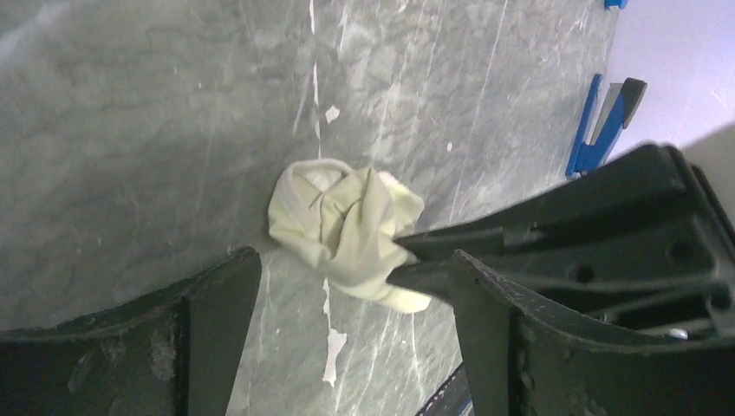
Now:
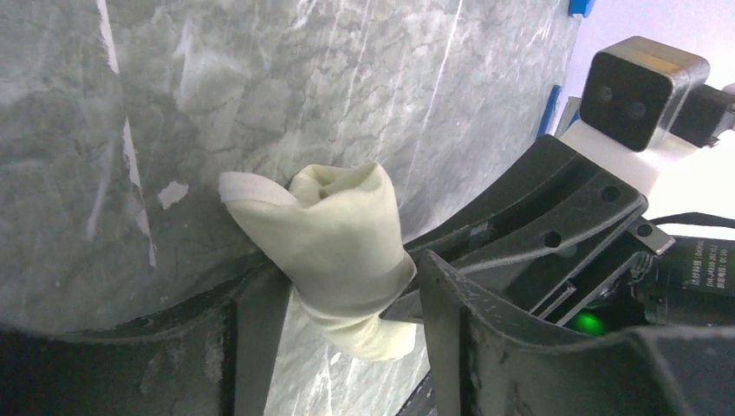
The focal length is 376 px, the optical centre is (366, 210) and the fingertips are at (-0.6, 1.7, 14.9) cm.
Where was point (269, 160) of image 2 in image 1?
[382, 102]
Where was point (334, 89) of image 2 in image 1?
[420, 57]
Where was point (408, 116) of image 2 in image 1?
[470, 85]
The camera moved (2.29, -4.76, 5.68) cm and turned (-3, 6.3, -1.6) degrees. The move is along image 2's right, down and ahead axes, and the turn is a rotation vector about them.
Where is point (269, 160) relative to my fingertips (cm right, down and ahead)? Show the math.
Same point in image 1: (382, 102)
Lens distortion: small
Without the rotation = (382, 102) rotated by (3, -6.3, 1.6) degrees = (344, 80)
Shift in y = 80 - 160 = -80 px
Pixels from centre = 80 - 210 = -130 px
Depth = (focal length * move down - pixels from centre * move ahead) / shift = (376 * (-4.76) - (-130) * 5.68) / (-80) = (-1789.76 - (-738.4)) / (-80) = -1051.36 / (-80) = 13.1 cm
Right of the camera = (x - centre x) * depth / focal length = (269 - 366) * 13.1 / 376 = -3.4 cm
Down from the camera = (y - centre y) * depth / focal length = (160 - 210) * 13.1 / 376 = -1.7 cm
Offset = (right, down, depth) - fingertips = (-3.4, -1.7, 13.1) - (-0.6, 1.7, 14.9) = (-2.8, -3.4, -1.8) cm
If I closed now, would that point be between the fingertips? no
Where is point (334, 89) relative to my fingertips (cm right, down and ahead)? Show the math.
Same point in image 1: (420, 57)
Lens distortion: small
Without the rotation = (420, 57) rotated by (3, -6.3, 1.6) degrees = (384, 36)
Shift in y = 36 - 89 = -53 px
Pixels from centre = 36 - 210 = -174 px
Depth = (focal length * move down - pixels from centre * move ahead) / shift = (376 * (-4.76) - (-174) * 5.68) / (-53) = (-1789.76 - (-988.32)) / (-53) = -801.44 / (-53) = 15.1 cm
Right of the camera = (x - centre x) * depth / focal length = (334 - 366) * 15.1 / 376 = -1.3 cm
Down from the camera = (y - centre y) * depth / focal length = (89 - 210) * 15.1 / 376 = -4.9 cm
Offset = (right, down, depth) - fingertips = (-1.3, -4.9, 15.1) - (-0.6, 1.7, 14.9) = (-0.7, -6.6, 0.2) cm
If I closed now, would that point be between the fingertips? no
